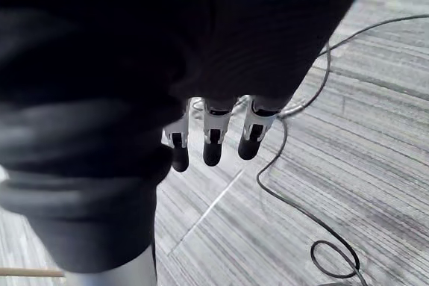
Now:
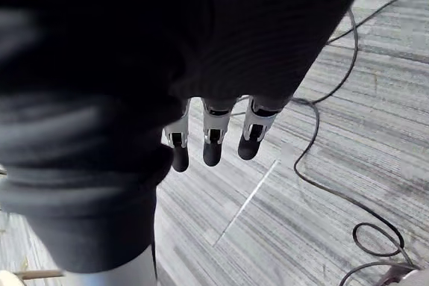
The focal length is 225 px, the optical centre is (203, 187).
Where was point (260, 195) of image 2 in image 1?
[222, 204]
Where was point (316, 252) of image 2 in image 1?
[273, 268]
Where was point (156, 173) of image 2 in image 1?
on the gripper
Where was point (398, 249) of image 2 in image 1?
[354, 271]
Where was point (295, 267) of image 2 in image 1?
[250, 284]
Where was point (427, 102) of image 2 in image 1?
[390, 127]
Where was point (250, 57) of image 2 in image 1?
on the gripper
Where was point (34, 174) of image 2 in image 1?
on the gripper
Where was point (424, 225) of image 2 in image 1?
[382, 248]
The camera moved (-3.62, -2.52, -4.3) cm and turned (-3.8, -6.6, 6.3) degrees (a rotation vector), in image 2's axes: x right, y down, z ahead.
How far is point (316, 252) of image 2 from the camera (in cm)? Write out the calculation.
In image 1: (273, 268)
Lens distortion: small
With the camera's turn undone = (273, 268) rotated by (3.8, 6.6, -6.3) degrees = (309, 245)
Disparity in x = 309 - 316 = -7 px, too small to triangulate
Estimated depth ≈ 50.6 cm
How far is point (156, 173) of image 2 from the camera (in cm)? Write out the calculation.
In image 1: it moves with the camera, so can't triangulate
Estimated depth ≈ 5.9 cm
